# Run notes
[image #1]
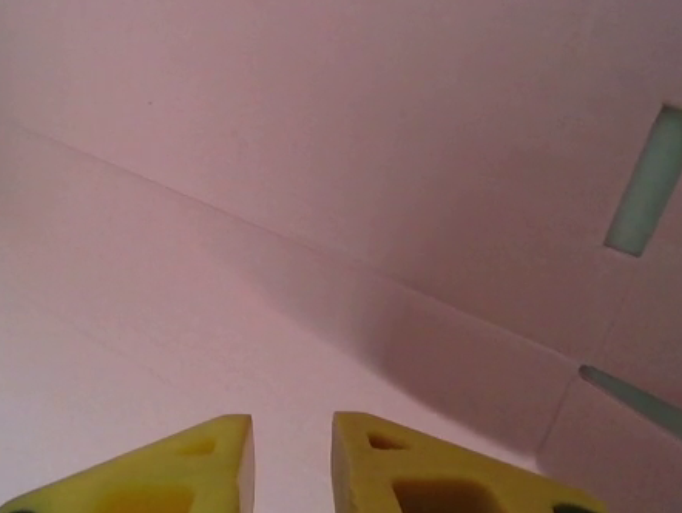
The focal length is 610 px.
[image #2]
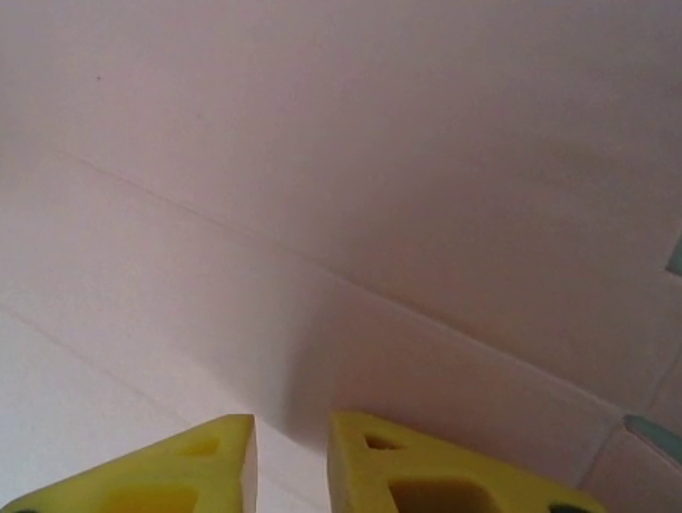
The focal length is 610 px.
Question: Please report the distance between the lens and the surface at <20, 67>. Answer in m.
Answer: 0.101 meters

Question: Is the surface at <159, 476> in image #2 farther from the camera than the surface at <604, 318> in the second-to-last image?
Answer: No

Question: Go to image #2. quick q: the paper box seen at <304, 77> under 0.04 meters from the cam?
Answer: No

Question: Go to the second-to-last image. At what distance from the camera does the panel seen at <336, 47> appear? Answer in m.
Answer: 0.096 meters

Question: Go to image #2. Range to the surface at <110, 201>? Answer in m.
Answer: 0.102 meters

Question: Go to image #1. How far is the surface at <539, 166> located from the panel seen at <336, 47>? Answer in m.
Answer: 0.036 meters

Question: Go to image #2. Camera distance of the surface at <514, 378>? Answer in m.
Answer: 0.082 meters

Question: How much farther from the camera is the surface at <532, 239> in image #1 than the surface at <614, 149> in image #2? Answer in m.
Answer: 0.026 meters

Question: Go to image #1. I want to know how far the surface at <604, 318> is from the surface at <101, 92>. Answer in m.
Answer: 0.102 meters

